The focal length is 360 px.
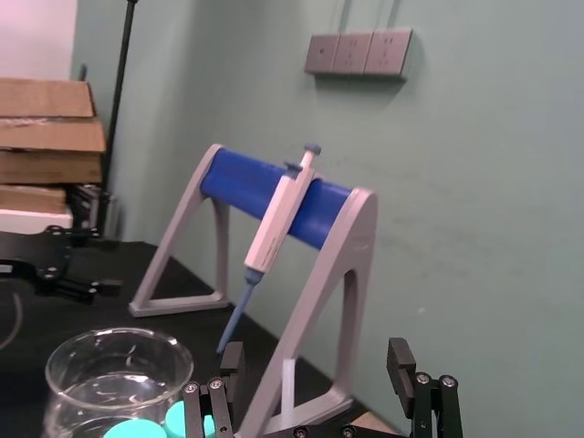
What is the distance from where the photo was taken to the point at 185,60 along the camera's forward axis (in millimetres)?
1300

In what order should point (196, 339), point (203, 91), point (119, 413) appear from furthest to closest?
point (203, 91)
point (196, 339)
point (119, 413)

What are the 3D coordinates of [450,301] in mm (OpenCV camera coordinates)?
(288, 143, 667)

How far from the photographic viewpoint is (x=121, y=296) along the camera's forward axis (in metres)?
0.581

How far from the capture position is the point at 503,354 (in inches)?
23.89

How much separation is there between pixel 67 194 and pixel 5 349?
4.932 ft

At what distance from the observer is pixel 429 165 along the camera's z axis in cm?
70.0

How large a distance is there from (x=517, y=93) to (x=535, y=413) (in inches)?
20.78

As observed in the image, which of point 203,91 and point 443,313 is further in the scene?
point 203,91

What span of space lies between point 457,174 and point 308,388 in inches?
18.14

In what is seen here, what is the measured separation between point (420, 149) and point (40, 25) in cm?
238.4

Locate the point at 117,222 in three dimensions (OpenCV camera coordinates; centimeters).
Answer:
(-82.9, -1.2, 166.3)

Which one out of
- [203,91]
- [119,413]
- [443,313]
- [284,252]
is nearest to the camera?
[119,413]

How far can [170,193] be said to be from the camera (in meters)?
1.352

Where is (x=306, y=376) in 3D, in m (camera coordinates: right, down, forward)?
(0.015, 0.210, 0.495)

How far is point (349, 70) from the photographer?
0.786m

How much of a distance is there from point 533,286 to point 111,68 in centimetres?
197.3

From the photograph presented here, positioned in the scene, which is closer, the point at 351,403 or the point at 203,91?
the point at 351,403

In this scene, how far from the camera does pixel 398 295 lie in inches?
29.00

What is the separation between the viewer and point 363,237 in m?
0.358

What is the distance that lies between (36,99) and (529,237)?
1.807m

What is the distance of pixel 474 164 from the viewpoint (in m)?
0.644

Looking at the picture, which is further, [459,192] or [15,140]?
[15,140]
